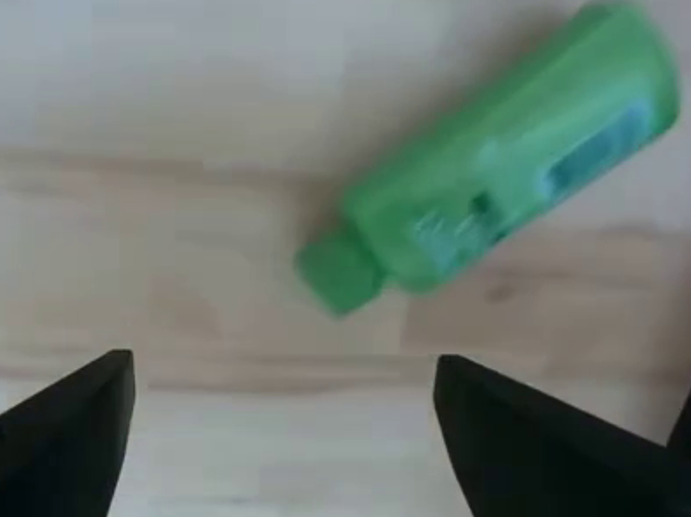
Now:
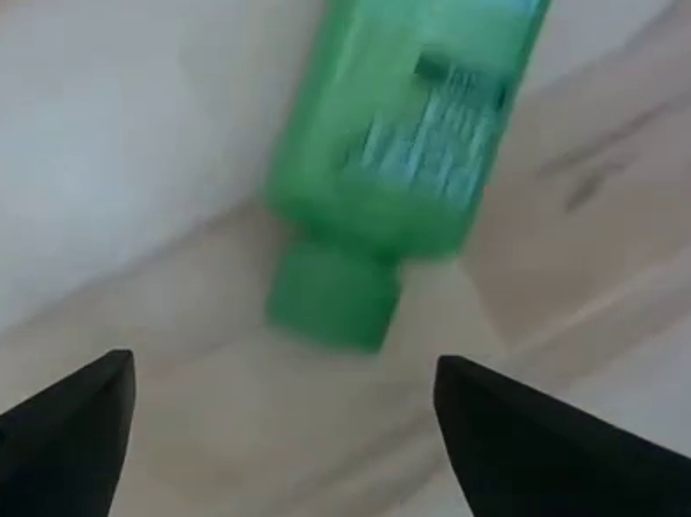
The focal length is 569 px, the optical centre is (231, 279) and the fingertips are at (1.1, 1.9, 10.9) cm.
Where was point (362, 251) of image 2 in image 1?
[371, 263]
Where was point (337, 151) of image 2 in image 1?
[397, 207]
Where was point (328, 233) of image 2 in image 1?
[357, 243]
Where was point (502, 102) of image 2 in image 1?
[496, 240]
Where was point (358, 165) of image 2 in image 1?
[412, 225]
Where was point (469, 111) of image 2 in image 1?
[481, 235]
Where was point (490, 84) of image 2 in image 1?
[498, 228]
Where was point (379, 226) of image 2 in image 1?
[392, 262]
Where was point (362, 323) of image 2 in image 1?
[345, 298]
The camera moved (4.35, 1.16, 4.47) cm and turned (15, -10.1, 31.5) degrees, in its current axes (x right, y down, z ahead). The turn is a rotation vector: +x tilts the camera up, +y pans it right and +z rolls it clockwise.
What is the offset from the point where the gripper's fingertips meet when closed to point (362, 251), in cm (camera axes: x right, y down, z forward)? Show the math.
Same point in image 1: (371, 263)
Lens distortion: small
Without the rotation = (371, 263) rotated by (-15, 10.1, -31.5) degrees = (490, 305)
Shift in x = 490 - 362 = 128 px
Pixels from centre = 490 - 231 = 259 px
Depth = (focal length × move right - pixels from centre × move ahead) / shift = (569 × 4.35 - 259 × 4.47) / 128 = (2475.15 - 1157.73) / 128 = 1317.42 / 128 = 10.3 cm
Right of the camera = (x - centre x) × depth / focal length = (362 - 231) × 10.3 / 569 = 2.4 cm
Down from the camera = (y - centre y) × depth / focal length = (251 - 279) × 10.3 / 569 = -0.5 cm
Offset = (right, down, depth) - fingertips = (2.4, -0.5, 10.3) - (1.1, 1.9, 10.9) = (1.3, -2.4, -0.6) cm
Between the fingers? no
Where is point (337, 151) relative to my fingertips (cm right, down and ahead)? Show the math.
Same point in image 1: (397, 207)
Lens distortion: small
Without the rotation = (397, 207) rotated by (-15, 10.1, -31.5) degrees = (478, 242)
Shift in x = 478 - 337 = 141 px
Pixels from centre = 478 - 231 = 247 px
Depth = (focal length × move right - pixels from centre × move ahead) / shift = (569 × 4.35 - 247 × 4.47) / 141 = (2475.15 - 1104.09) / 141 = 1371.06 / 141 = 9.7 cm
Right of the camera = (x - centre x) × depth / focal length = (337 - 231) × 9.7 / 569 = 1.8 cm
Down from the camera = (y - centre y) × depth / focal length = (151 - 279) × 9.7 / 569 = -2.2 cm
Offset = (right, down, depth) - fingertips = (1.8, -2.2, 9.7) - (1.1, 1.9, 10.9) = (0.7, -4.1, -1.2) cm
Between the fingers? no
